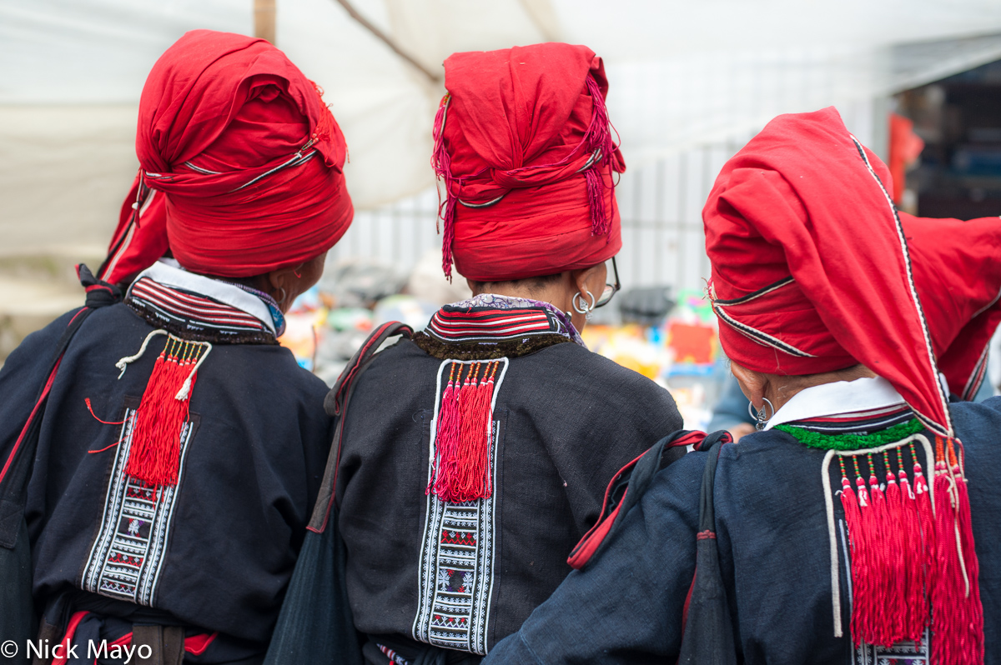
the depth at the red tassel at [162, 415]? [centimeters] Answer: The depth of the red tassel at [162, 415] is 161.8 centimeters.
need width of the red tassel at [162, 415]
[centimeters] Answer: In reality, the red tassel at [162, 415] is 6.7 centimeters wide.
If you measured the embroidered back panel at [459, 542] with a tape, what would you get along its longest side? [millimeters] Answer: End to end, the embroidered back panel at [459, 542] spans about 348 millimeters.
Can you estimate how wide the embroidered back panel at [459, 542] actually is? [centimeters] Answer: The width of the embroidered back panel at [459, 542] is 8.7 centimeters.
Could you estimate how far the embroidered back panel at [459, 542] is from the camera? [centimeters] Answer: Measured from the camera, the embroidered back panel at [459, 542] is 149.6 centimeters away.
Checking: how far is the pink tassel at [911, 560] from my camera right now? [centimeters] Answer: From the lens, the pink tassel at [911, 560] is about 126.2 centimeters away.
